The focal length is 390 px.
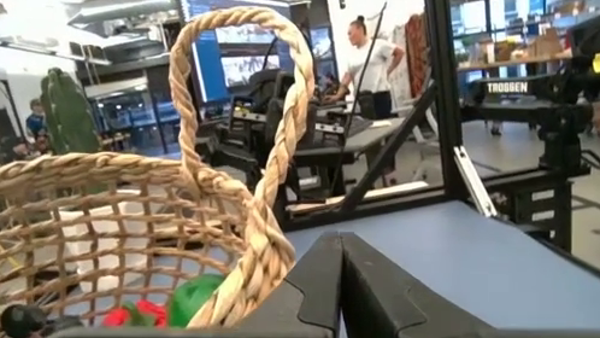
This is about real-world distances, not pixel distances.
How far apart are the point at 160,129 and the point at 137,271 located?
5001 mm

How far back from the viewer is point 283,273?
0.608 feet

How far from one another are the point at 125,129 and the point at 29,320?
522.8 centimetres

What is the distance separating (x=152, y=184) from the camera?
31.3 cm

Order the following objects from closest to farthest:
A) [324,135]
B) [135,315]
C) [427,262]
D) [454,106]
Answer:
[135,315] → [427,262] → [324,135] → [454,106]

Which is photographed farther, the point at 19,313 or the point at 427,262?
the point at 427,262

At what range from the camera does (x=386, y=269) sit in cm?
7.9

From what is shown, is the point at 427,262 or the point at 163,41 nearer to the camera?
the point at 427,262

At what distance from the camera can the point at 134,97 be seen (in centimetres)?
499.4

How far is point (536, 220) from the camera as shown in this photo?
80.1cm

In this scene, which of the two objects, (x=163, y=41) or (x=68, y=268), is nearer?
(x=68, y=268)

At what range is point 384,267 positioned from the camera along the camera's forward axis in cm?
8.0

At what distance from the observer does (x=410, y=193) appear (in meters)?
0.800

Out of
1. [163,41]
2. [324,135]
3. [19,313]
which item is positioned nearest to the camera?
[19,313]

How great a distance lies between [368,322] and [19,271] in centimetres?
36.7

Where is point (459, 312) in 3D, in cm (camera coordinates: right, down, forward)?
(2.6, 2.3, 6.2)

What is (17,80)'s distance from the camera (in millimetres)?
4501

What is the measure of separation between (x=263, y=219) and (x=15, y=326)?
7.82 inches

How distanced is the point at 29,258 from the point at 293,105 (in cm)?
29.5

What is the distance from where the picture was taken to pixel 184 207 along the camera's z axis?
313 mm

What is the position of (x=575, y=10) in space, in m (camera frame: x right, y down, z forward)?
(2.989, -1.717, 4.259)

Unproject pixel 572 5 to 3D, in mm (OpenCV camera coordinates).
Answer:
(2976, -1777, 4280)

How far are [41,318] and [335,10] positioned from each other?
5123mm
